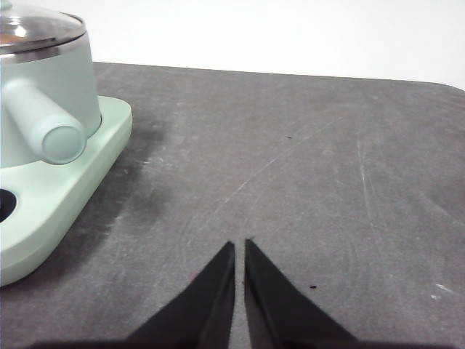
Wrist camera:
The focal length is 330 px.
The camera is 20.9 centimetres above the table.
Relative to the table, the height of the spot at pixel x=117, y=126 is 5.4 centimetres.
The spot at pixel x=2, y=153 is 6.8 centimetres above the table.
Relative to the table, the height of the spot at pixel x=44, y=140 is 11.2 centimetres.
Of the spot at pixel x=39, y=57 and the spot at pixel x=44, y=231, the spot at pixel x=39, y=57 is higher.
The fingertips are 11.5 centimetres off the table.
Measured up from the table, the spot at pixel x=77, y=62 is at 12.4 centimetres.
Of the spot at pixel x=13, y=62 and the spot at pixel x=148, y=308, the spot at pixel x=148, y=308 is lower.
